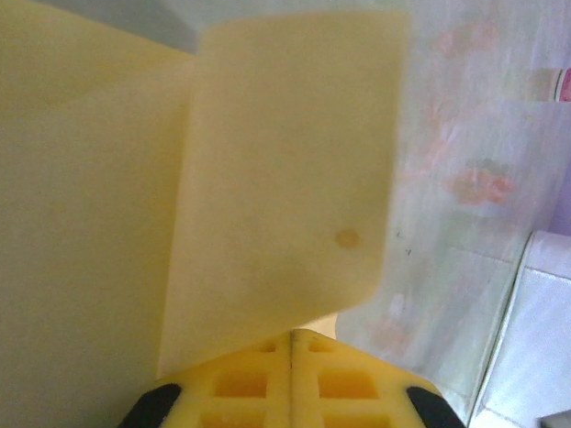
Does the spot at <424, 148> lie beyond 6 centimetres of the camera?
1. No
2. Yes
2
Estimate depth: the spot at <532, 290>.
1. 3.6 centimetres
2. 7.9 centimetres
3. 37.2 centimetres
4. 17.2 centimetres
3
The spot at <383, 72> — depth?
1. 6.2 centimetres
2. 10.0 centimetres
2
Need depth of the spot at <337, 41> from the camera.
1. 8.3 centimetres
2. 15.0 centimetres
1
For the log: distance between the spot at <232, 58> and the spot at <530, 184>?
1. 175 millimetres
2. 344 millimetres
2
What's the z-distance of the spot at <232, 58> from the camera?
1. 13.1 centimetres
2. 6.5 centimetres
2
